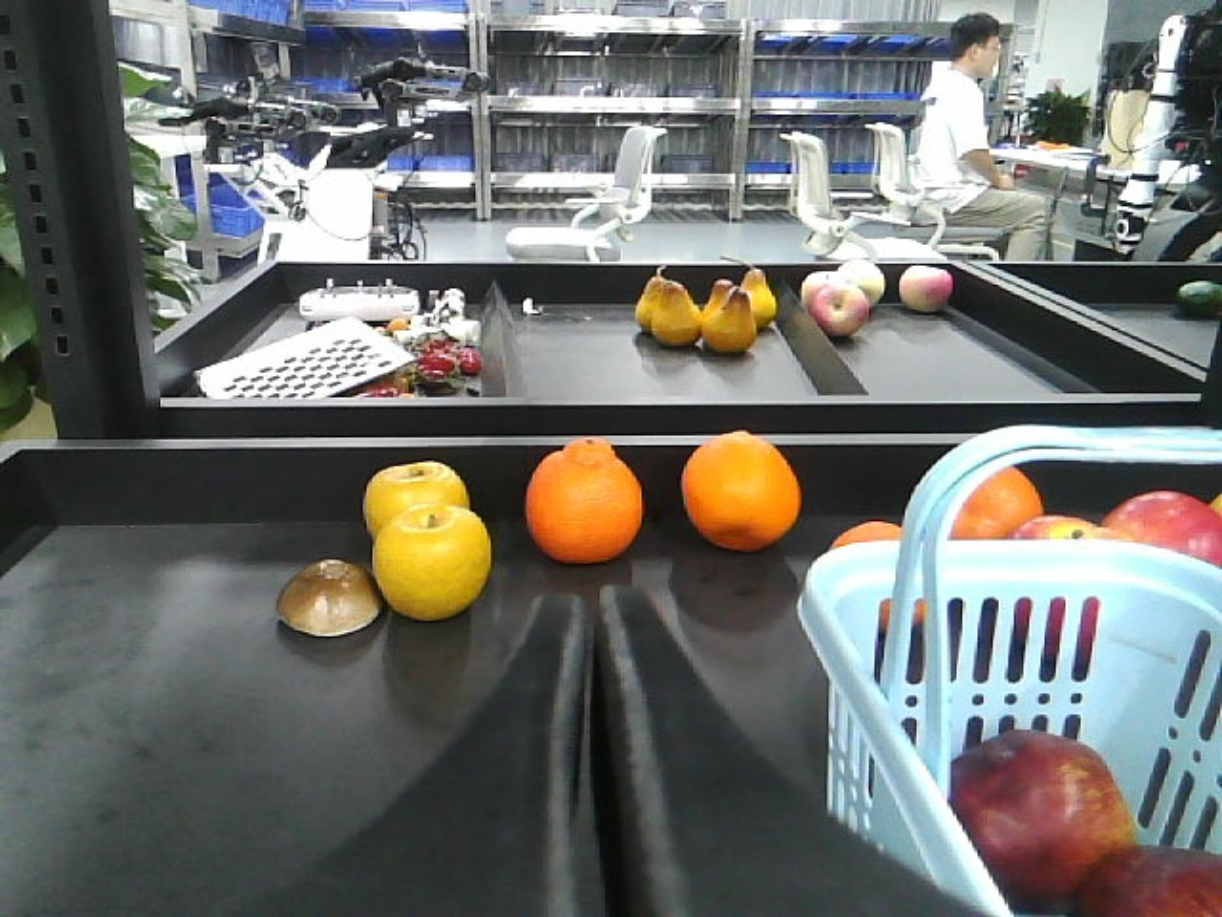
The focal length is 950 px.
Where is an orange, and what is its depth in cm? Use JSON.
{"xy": [739, 486], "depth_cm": 72.0}
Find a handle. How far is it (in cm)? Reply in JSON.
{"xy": [986, 453], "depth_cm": 30.8}
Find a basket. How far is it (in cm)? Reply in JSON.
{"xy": [1045, 682], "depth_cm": 45.9}
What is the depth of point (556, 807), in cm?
7.5
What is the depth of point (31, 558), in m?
0.72
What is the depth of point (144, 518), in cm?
78.4
